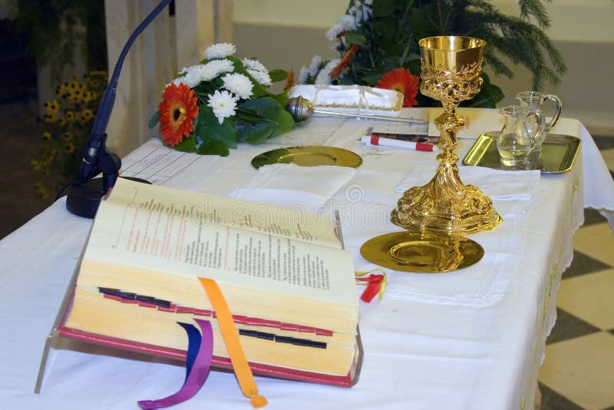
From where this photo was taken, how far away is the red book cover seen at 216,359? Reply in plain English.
116cm, roughly.

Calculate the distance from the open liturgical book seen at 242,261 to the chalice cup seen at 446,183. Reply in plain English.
45cm or so.

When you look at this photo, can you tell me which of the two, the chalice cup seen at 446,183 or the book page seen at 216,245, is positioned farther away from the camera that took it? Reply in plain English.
The chalice cup is the more distant one.

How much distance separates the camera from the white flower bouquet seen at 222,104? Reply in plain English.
Estimated at 183cm.

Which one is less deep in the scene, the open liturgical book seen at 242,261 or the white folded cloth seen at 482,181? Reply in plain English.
That's the open liturgical book.

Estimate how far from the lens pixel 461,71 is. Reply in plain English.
147cm or so.

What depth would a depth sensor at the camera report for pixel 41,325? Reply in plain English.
I'd say 127cm.

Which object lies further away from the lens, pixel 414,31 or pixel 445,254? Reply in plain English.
Pixel 414,31 lies farther out.

